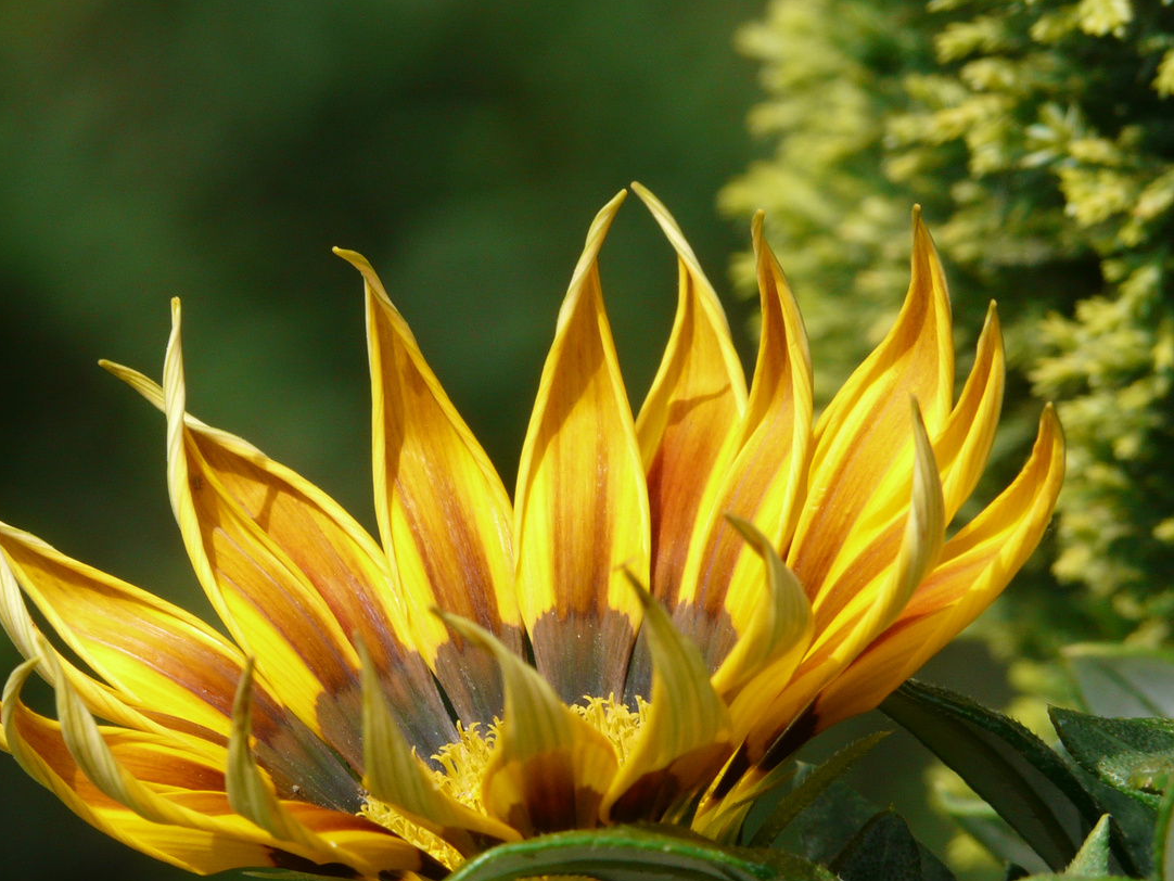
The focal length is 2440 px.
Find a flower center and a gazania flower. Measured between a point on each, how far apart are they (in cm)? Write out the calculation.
Flower center: at (477, 760), depth ≈ 17.7 cm
Gazania flower: at (518, 600), depth ≈ 17.1 cm
Offset in the image plane ≈ 1.2 cm
Depth offset = 17.7 - 17.1 = 0.6 cm
Distance = sqrt(offset in the image plane^2 + depth offset^2) = sqrt(1.2^2 + 0.6^2) = 1.3 cm
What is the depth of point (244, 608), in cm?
16.7
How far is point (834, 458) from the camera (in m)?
0.155
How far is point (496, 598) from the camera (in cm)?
17.1
